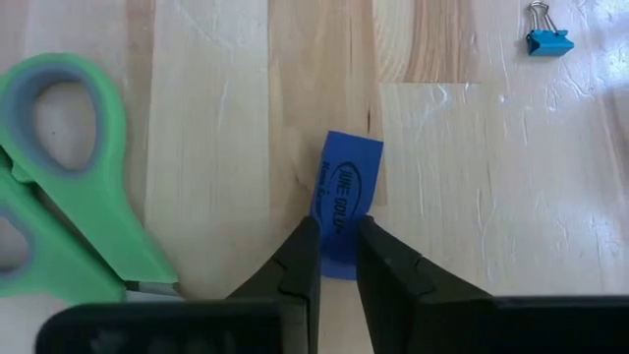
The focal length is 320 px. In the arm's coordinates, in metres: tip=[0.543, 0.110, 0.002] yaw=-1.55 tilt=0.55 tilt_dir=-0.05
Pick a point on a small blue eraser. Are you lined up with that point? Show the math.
Small blue eraser: at (345, 202)
Where the gripper would land: (346, 230)
Offset right in the image ≈ -0.002 m
Offset up in the image ≈ 0.009 m
Image right, in the arm's axes = (cos(yaw), sin(yaw)) = (cos(-1.55), sin(-1.55)) = (0.021, -1.000)
Image up, in the arm's axes = (-sin(yaw), cos(yaw)) = (1.000, 0.021)
Move = offset right × image right + offset up × image up = -0.002 × (0.021, -1.000) + 0.009 × (1.000, 0.021) = (0.009, 0.002) m
Goal = tip + move = (0.543, 0.110) + (0.009, 0.002) = (0.552, 0.112) m
Length of the move = √(0.009² + 0.002²) = 0.009 m
Lined up (within 0.02 m)? 0.009 < 0.02, so yes
